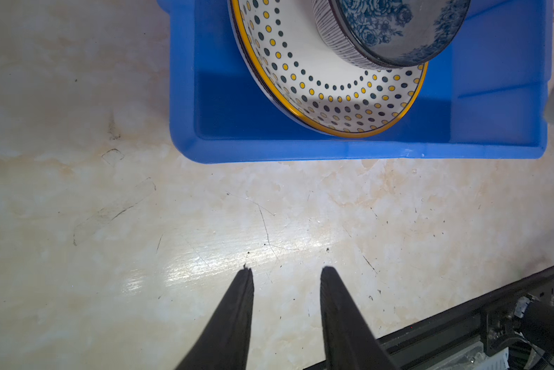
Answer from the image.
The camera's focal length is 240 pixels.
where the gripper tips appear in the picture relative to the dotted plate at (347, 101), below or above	below
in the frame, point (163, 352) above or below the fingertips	below
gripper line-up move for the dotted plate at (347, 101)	right 7 centimeters, up 2 centimeters
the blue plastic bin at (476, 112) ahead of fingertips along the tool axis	23 centimeters
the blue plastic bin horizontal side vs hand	right
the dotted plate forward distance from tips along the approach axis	16 centimeters
